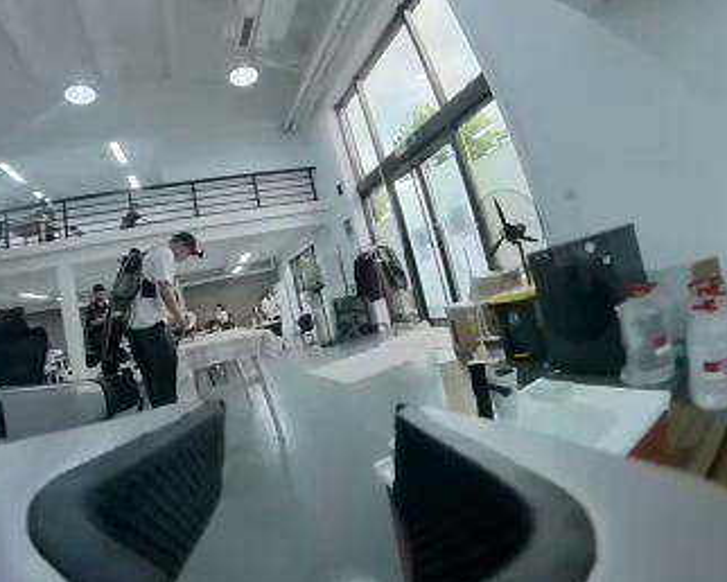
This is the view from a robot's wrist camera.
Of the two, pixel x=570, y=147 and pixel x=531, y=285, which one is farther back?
pixel x=531, y=285
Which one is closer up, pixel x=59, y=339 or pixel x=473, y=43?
pixel x=473, y=43
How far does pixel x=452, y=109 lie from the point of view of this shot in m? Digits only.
3.57
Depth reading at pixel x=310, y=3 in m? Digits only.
4.19
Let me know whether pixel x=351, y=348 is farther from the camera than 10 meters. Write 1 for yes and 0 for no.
0
